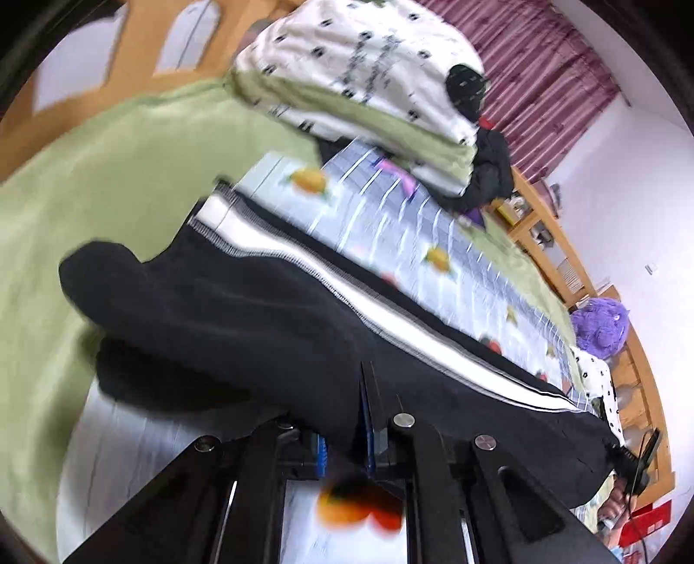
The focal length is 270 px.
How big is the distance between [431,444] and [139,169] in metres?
0.344

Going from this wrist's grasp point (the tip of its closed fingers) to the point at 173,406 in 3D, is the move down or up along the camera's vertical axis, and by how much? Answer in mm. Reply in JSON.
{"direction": "down", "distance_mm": 23}

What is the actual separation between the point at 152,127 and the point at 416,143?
49.7 centimetres

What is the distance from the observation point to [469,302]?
41.7cm

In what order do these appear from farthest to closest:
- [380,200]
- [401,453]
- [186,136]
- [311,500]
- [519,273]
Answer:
[519,273] → [380,200] → [186,136] → [311,500] → [401,453]

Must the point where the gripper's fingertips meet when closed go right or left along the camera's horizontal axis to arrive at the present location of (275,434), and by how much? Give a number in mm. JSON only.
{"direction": "left", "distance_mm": 19}

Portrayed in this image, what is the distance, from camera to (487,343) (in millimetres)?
389

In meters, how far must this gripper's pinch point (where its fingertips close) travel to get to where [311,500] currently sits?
0.098

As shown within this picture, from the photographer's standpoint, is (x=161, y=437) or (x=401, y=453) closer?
(x=401, y=453)

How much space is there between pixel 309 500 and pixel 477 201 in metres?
0.727

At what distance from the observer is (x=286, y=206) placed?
299mm

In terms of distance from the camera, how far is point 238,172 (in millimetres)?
294

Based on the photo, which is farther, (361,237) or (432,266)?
(432,266)

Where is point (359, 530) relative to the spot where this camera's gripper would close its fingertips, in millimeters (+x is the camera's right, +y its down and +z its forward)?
(13, 129, 8)

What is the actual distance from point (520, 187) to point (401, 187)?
0.715 m

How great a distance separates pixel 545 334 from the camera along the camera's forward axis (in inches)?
23.65

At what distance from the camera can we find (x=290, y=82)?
16.64 inches

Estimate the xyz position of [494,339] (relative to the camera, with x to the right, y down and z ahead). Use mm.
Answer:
(264, 67, 407)

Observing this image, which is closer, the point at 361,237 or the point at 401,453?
the point at 401,453

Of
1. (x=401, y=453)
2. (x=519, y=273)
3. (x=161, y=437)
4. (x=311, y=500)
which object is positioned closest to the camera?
(x=401, y=453)

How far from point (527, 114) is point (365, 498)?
2.664 meters

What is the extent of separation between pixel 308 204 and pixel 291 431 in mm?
300

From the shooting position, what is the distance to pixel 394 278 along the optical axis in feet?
1.103

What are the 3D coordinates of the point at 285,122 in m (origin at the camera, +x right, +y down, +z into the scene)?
(-0.123, -0.387, 0.474)

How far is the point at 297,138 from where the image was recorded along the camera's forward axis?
0.457 m

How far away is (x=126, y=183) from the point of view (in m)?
0.188

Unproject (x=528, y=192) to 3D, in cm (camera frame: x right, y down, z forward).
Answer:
(76.2, -44.5, 83.0)
